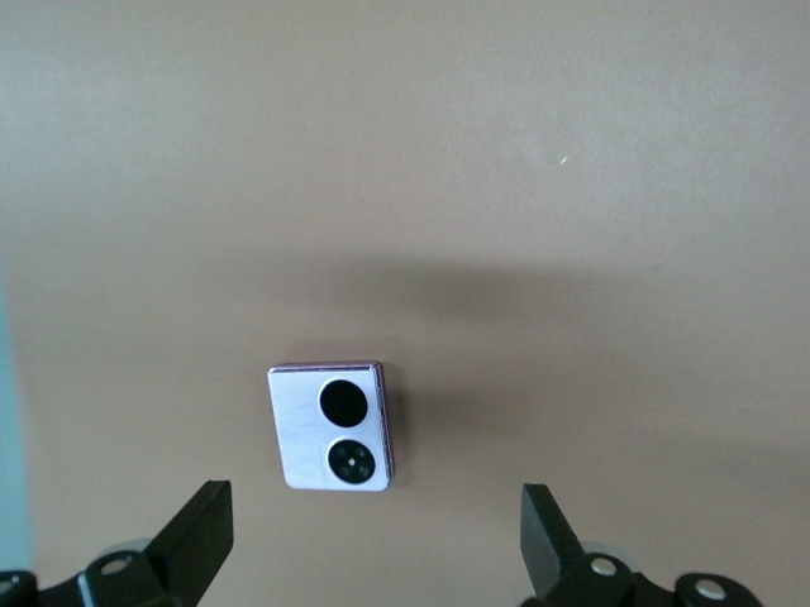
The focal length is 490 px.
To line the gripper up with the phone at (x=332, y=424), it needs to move 4 centimeters left.
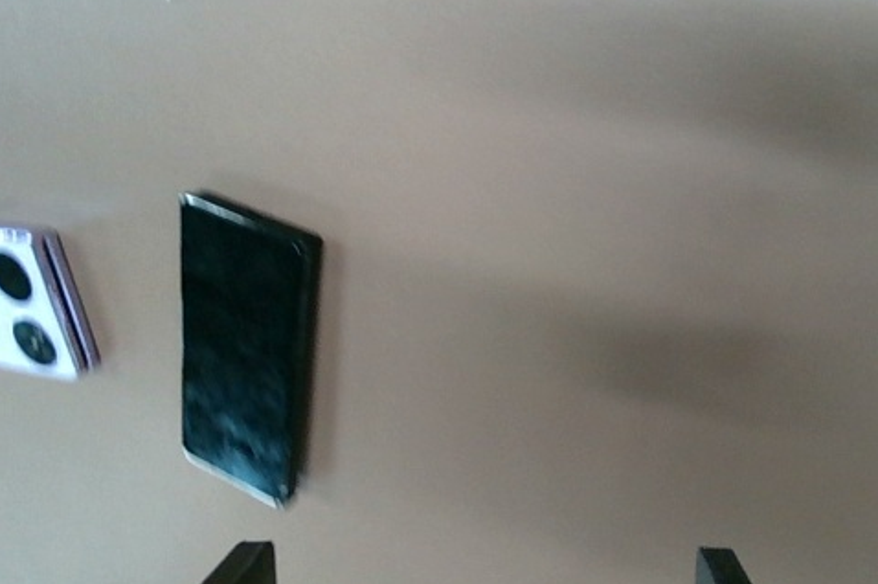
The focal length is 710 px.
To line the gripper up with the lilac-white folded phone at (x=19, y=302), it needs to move 27 centimeters left.
